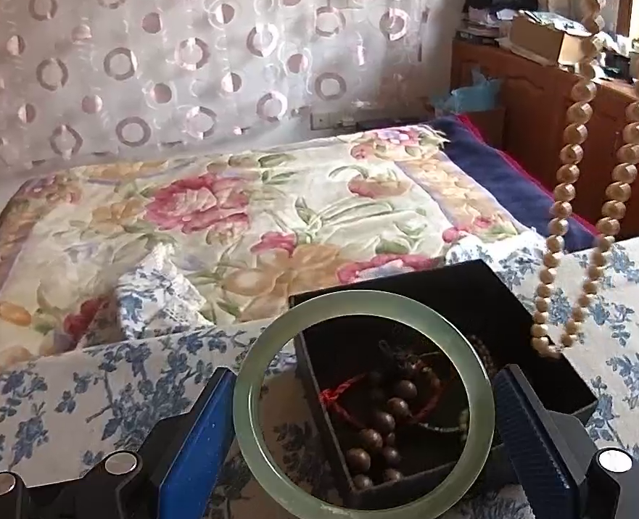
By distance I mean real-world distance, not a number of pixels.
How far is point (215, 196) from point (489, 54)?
58.17 inches

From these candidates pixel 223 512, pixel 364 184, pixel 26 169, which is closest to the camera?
pixel 223 512

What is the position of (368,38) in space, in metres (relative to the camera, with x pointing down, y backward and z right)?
(-1.041, -1.912, 0.212)

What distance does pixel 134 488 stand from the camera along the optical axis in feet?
0.23

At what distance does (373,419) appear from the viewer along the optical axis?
0.22 metres

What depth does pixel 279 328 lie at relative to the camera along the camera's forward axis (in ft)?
0.41

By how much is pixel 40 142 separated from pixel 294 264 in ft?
5.39

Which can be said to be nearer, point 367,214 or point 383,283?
point 383,283

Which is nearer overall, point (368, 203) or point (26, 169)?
point (368, 203)

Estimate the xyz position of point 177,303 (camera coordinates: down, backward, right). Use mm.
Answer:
(73, -725, -241)

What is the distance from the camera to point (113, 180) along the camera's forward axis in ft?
3.96

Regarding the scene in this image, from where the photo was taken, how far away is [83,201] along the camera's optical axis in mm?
1103

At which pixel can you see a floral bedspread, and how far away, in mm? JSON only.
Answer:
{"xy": [239, 216], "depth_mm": 1035}

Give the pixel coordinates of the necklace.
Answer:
(580, 114)

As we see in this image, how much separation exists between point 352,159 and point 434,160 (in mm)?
242

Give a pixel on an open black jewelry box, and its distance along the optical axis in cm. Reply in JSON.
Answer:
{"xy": [442, 288], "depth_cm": 27.5}

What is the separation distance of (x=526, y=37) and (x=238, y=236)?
150.4 centimetres

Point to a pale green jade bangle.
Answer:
[254, 441]

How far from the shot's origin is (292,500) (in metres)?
0.10

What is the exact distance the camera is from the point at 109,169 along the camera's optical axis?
125.1 centimetres

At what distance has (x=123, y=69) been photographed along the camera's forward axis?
170.3cm
